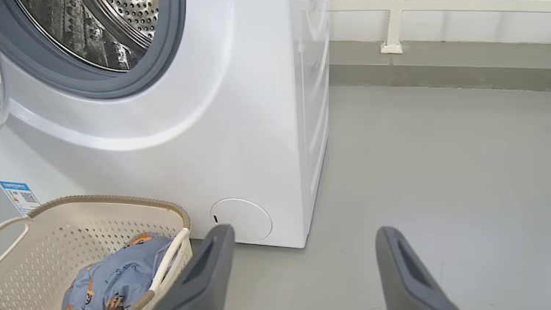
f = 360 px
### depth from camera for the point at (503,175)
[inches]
29.5in

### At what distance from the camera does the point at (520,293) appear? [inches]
20.5in

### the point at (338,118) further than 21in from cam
Yes

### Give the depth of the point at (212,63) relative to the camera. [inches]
18.1in

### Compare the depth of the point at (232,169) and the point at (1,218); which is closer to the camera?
The point at (232,169)

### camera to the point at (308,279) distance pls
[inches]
22.9in

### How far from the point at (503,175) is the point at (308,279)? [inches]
19.3in

